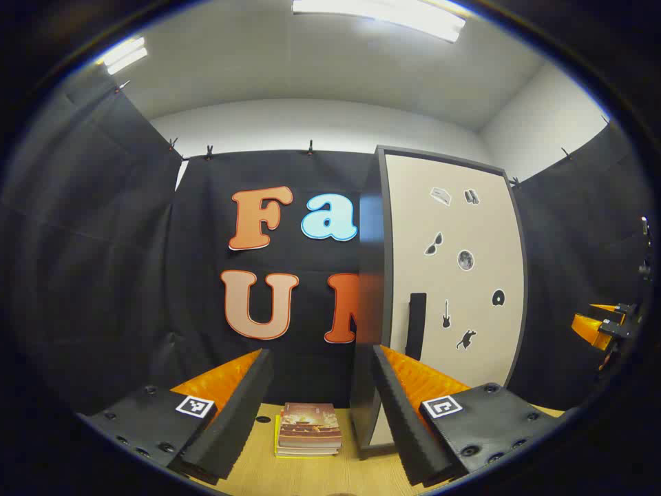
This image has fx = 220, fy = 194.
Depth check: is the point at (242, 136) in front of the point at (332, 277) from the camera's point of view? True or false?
false
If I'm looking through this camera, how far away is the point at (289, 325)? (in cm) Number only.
81.3
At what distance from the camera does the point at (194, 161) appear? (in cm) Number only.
96.7
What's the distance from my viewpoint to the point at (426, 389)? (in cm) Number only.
7.9
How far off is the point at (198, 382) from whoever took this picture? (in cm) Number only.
7.8
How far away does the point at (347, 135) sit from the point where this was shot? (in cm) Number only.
167.3
